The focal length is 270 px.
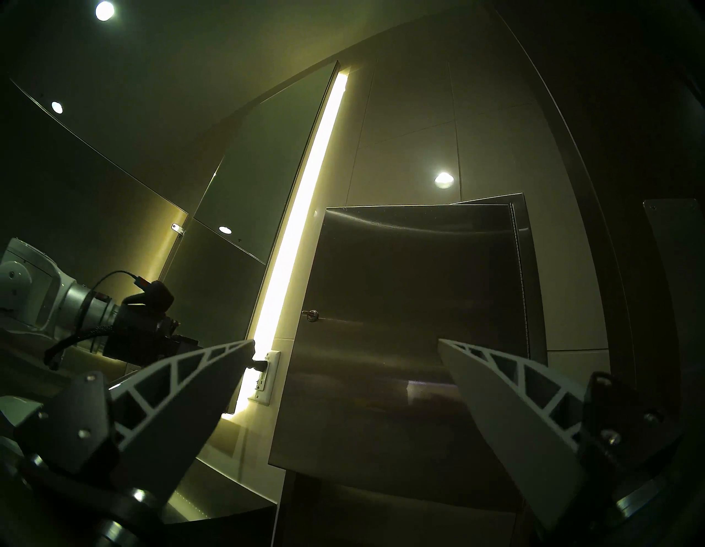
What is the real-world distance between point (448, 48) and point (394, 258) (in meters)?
0.876

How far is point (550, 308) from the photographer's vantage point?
1.291 feet

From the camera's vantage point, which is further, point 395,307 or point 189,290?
point 189,290

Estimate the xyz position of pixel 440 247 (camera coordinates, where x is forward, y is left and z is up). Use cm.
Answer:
(53.3, -18.7, 4.8)

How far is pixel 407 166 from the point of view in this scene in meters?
0.684

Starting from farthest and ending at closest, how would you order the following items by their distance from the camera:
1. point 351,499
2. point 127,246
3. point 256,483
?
point 127,246, point 256,483, point 351,499

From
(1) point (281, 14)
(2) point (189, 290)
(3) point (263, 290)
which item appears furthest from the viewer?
(1) point (281, 14)

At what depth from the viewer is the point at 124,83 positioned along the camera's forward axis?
143.6 centimetres

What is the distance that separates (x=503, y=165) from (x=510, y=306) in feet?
1.062

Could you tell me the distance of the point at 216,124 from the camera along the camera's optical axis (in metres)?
1.747

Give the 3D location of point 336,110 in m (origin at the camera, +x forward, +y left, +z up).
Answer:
(1.007, 0.043, 0.630)

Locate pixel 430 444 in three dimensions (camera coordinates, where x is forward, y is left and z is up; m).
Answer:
(0.389, -0.129, -0.271)

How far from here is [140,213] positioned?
1069 millimetres

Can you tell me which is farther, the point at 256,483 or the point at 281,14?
the point at 281,14

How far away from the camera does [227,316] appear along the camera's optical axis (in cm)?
68.7

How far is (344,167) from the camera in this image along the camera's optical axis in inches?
31.93

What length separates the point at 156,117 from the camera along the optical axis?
5.505 feet

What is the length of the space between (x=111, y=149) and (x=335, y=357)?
269.2 centimetres

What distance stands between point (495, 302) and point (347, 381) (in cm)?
30.0

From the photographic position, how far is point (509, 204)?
497 millimetres

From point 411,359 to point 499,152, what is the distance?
0.493 m

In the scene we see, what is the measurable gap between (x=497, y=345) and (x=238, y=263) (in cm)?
67.8

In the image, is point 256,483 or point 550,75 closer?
point 550,75
